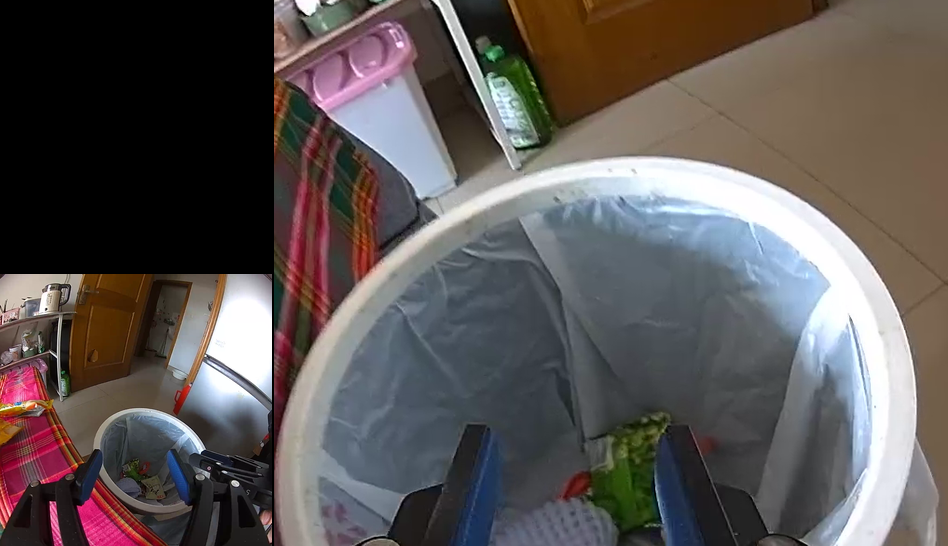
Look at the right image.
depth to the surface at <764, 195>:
23.3 cm
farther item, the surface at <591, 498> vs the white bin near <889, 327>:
the surface at <591, 498>
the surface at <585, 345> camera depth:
32.3 cm
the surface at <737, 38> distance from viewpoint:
128.0 cm
